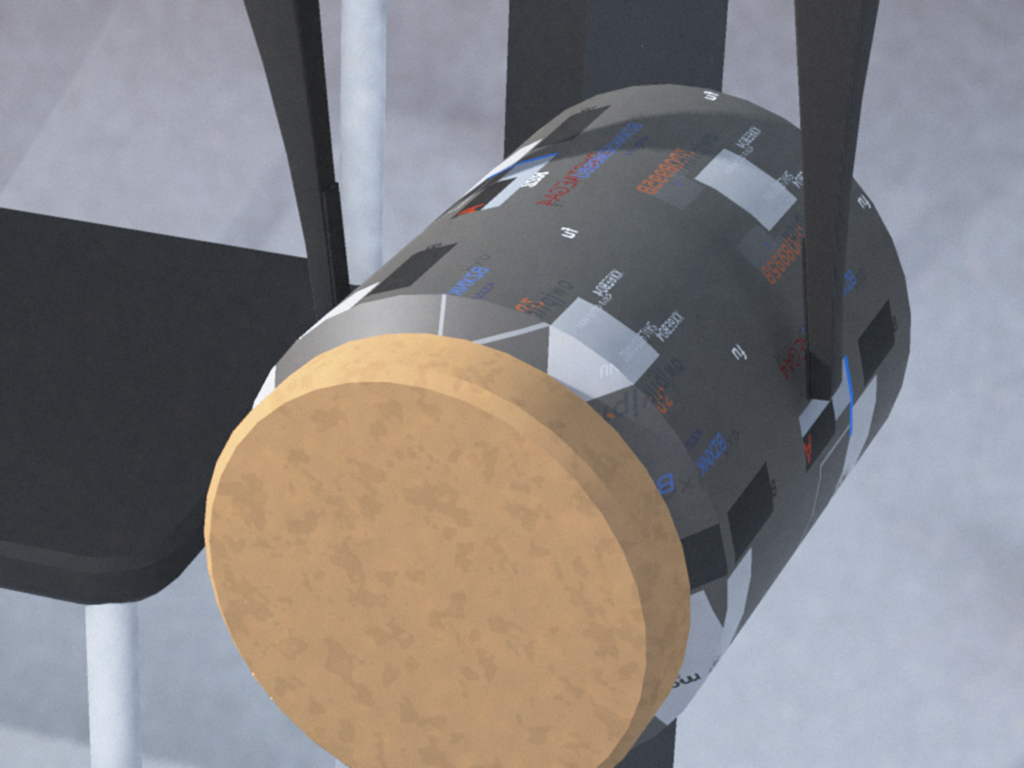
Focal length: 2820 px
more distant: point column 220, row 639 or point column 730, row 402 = point column 220, row 639
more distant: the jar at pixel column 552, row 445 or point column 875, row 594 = point column 875, row 594
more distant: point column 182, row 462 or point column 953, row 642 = point column 953, row 642
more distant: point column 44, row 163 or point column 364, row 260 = point column 44, row 163
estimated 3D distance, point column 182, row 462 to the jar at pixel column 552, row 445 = 1.20 m
